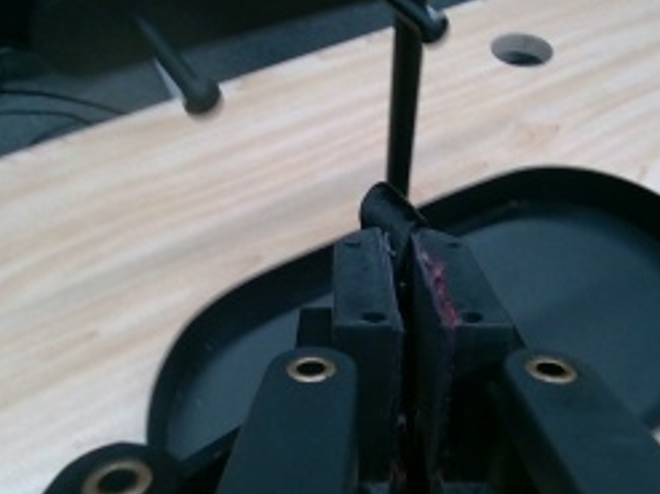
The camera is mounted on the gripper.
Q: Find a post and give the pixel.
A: [402, 86]
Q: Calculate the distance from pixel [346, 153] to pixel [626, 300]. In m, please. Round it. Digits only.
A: 0.19
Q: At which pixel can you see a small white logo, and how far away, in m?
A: not in this picture
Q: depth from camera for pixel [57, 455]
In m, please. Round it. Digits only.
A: 0.27
